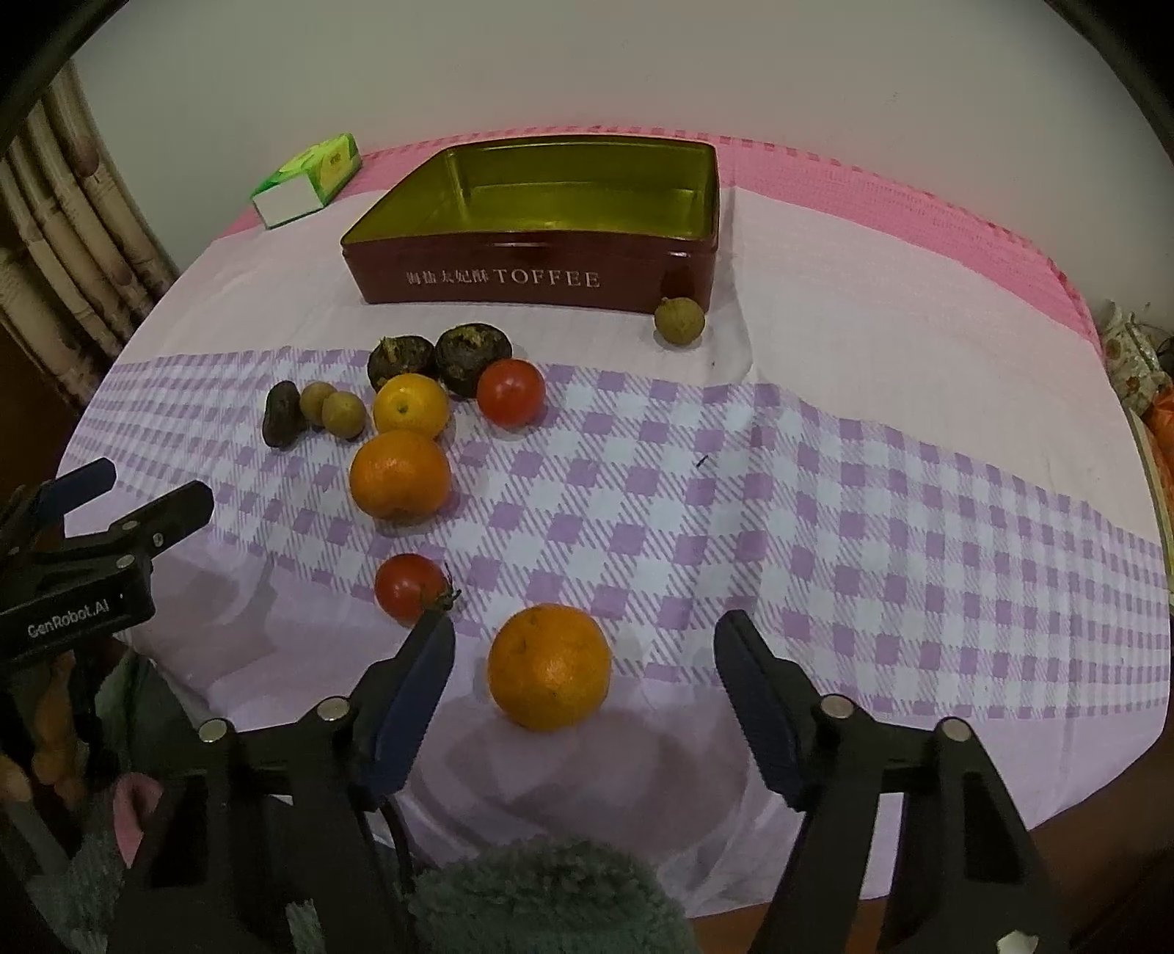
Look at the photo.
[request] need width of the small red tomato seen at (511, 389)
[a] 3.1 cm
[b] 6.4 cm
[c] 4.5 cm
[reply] a
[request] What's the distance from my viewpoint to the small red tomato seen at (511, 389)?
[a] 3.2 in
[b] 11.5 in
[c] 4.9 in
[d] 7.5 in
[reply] d
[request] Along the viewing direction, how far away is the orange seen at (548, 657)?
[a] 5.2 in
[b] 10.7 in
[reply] a
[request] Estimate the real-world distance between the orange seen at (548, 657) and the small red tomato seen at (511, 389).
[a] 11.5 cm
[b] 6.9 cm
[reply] a
